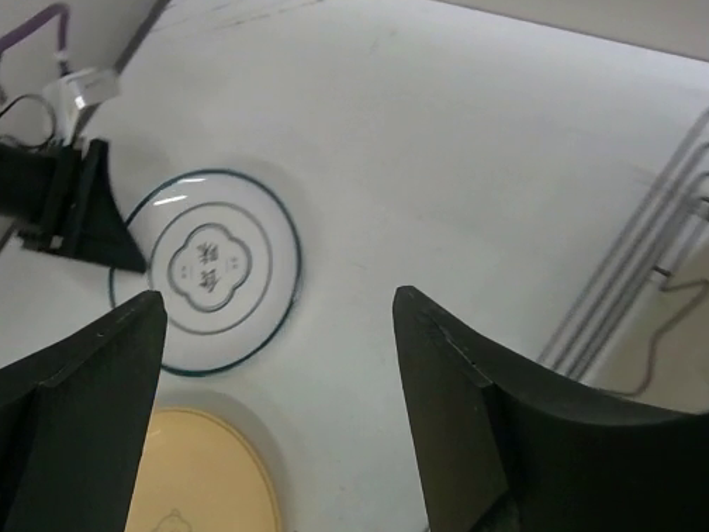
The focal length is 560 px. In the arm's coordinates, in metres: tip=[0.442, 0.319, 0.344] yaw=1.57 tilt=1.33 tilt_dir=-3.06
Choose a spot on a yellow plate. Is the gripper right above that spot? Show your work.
Yellow plate: pixel (203, 504)
Where the gripper would land: (431, 421)
Error right in the image ≈ -0.188 m
Error up in the image ≈ -0.055 m
Image right, in the arm's axes = (cos(yaw), sin(yaw)) = (cos(1.57), sin(1.57)) = (0.001, 1.000)
Image up, in the arm's axes = (-sin(yaw), cos(yaw)) = (-1.000, 0.001)
Move = error right × image right + error up × image up = -0.188 × (0.001, 1.000) + (-0.055) × (-1.000, 0.001) = (0.055, -0.188) m
Goal = tip + move = (0.442, 0.319) + (0.055, -0.188) = (0.497, 0.131) m
Distance to move = √(0.055² + (-0.188)²) = 0.196 m
Lined up (within 0.02 m)? 0.196 ≥ 0.02, so no
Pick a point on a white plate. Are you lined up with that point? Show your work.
White plate: pixel (218, 238)
Where the gripper would land: (431, 421)
Error right in the image ≈ -0.179 m
Error up in the image ≈ 0.172 m
Image right, in the arm's axes = (cos(yaw), sin(yaw)) = (cos(1.57), sin(1.57)) = (0.001, 1.000)
Image up, in the arm's axes = (-sin(yaw), cos(yaw)) = (-1.000, 0.001)
Move = error right × image right + error up × image up = -0.179 × (0.001, 1.000) + 0.172 × (-1.000, 0.001) = (-0.172, -0.179) m
Goal = tip + move = (0.442, 0.319) + (-0.172, -0.179) = (0.270, 0.140) m
Distance to move = √((-0.172)² + (-0.179)²) = 0.248 m
Lined up (within 0.02 m)? 0.248 ≥ 0.02, so no
